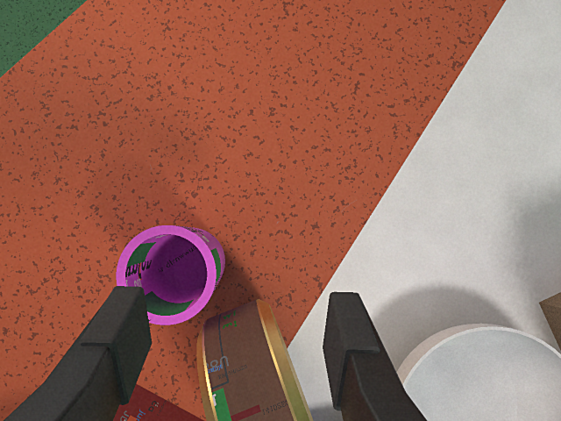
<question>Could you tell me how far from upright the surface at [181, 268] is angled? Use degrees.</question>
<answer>90</answer>
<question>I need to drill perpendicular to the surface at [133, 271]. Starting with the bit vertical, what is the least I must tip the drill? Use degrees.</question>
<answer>90</answer>
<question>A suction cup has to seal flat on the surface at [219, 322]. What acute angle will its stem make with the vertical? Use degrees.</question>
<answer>80</answer>
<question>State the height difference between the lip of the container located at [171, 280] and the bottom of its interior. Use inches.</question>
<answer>2.3</answer>
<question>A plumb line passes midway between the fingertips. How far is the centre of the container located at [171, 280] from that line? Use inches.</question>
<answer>1.2</answer>
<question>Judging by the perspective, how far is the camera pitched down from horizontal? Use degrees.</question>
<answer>84</answer>
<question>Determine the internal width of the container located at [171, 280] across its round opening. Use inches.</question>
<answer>1.3</answer>
